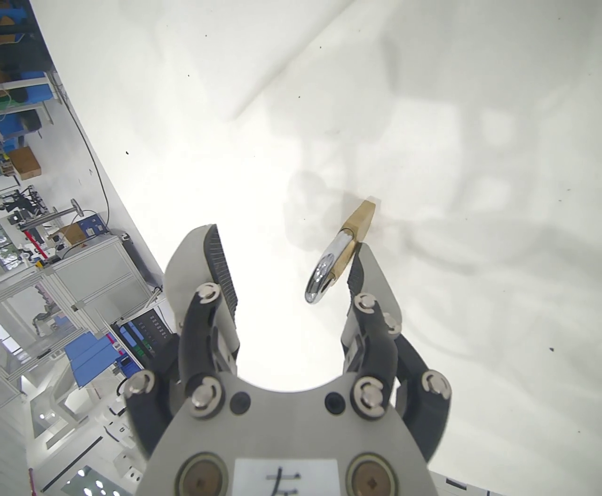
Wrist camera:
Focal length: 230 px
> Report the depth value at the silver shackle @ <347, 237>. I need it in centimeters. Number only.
10.7
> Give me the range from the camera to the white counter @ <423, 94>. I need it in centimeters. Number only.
9.4
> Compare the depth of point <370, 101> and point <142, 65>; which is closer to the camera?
point <370, 101>
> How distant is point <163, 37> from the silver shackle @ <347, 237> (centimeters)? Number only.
19.0
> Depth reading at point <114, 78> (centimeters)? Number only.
19.6
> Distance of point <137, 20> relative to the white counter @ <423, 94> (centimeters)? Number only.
21.0
